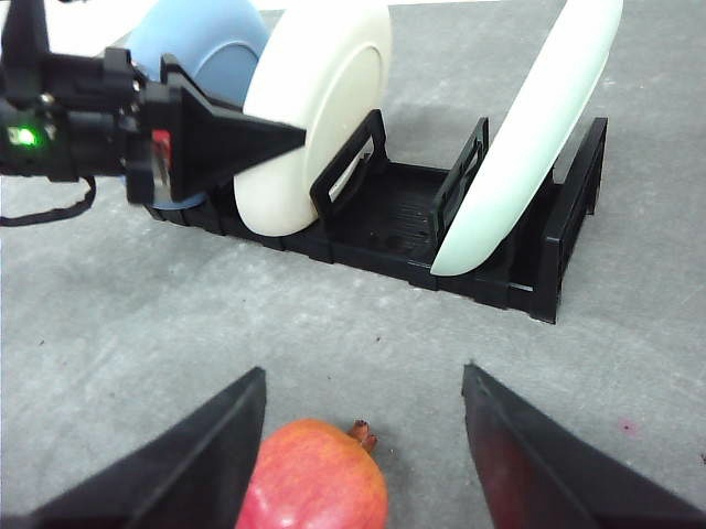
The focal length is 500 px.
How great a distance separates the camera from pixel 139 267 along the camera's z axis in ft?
1.531

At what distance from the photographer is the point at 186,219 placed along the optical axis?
1.584ft

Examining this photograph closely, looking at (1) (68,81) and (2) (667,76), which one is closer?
(1) (68,81)

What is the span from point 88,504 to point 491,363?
10.99 inches

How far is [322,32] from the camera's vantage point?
0.961 feet

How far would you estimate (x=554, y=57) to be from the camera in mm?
210

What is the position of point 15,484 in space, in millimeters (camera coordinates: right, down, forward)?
(-239, 153, 343)

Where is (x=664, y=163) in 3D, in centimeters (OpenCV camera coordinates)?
(23.9, -7.9, 39.7)

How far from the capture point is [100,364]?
39.7cm

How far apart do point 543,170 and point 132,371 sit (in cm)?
32.6

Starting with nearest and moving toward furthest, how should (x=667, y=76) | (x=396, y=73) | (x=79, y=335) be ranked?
(x=79, y=335), (x=667, y=76), (x=396, y=73)

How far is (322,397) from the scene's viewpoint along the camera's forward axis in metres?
0.332

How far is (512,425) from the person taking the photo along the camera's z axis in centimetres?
9.3

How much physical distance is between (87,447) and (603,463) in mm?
367

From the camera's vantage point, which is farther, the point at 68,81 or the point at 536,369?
the point at 536,369

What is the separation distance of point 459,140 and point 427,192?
0.270ft

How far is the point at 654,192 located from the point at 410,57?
1.131ft

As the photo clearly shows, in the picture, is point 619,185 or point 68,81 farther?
point 619,185

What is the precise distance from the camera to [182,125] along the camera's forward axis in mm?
281

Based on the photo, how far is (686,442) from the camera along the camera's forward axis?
0.263 m

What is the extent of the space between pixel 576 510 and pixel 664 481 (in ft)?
0.768

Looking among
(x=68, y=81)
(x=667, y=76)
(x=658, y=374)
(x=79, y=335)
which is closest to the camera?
(x=68, y=81)

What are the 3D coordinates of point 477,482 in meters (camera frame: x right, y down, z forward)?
(0.063, 0.120, 0.275)
